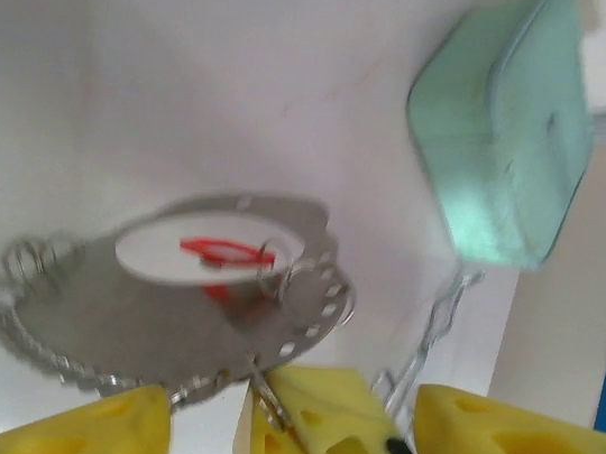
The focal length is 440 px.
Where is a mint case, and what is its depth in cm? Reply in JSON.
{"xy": [507, 132], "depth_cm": 40.0}
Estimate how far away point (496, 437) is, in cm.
7.0
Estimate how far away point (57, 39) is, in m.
0.221
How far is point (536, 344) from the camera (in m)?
0.714
